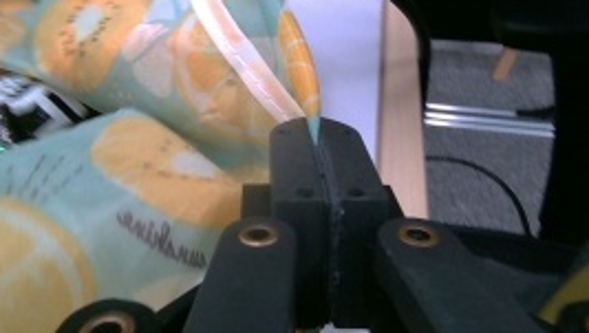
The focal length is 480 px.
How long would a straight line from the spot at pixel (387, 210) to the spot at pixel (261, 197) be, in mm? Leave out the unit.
25

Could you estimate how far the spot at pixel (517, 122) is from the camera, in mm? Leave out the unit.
1397

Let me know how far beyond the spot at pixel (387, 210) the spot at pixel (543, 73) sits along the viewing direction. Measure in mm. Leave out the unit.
1448

